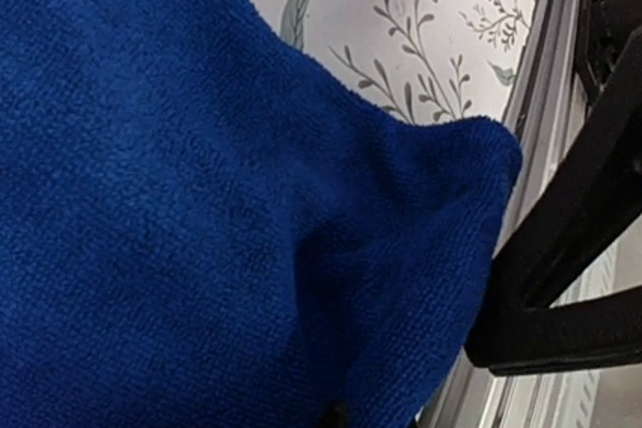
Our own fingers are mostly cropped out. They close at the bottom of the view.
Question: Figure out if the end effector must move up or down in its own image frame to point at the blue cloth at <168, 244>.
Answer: Up

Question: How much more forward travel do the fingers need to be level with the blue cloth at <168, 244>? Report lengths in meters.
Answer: 0.005 m

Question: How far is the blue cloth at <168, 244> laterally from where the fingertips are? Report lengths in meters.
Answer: 0.034 m to the left

